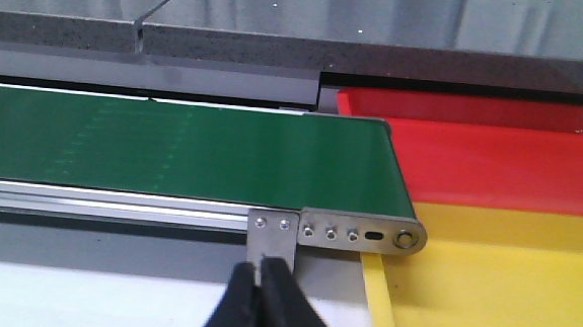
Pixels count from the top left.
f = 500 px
If the gripper pushed the green conveyor belt @ (25, 135) sideways away from itself, which way would the green conveyor belt @ (25, 135) slide, right or left, from the camera's view? Left
Once the photo is flipped top to bottom, which side of the frame holds the green conveyor belt @ (25, 135), right or left? Left
